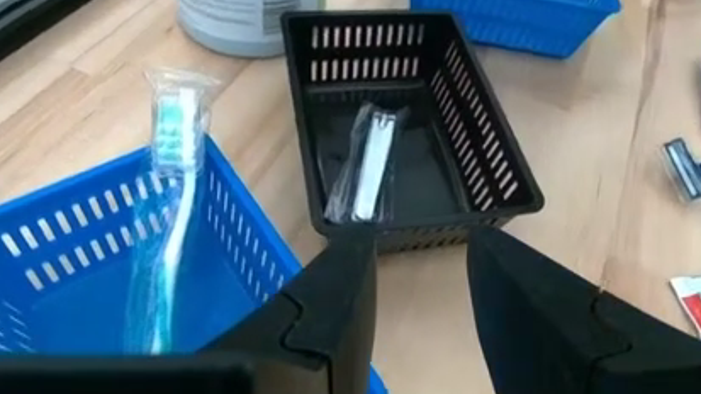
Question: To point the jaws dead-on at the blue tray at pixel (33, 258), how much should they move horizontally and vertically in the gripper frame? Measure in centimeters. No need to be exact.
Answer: The offset is 16 centimeters left and 7 centimeters down.

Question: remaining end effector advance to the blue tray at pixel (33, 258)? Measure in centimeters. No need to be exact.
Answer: 11 centimeters ahead.

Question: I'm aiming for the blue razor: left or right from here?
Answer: Pretty sure it's right.

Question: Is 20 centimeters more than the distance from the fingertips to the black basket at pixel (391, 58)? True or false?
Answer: false

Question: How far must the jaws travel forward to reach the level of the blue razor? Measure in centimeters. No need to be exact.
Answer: Still 23 centimeters.

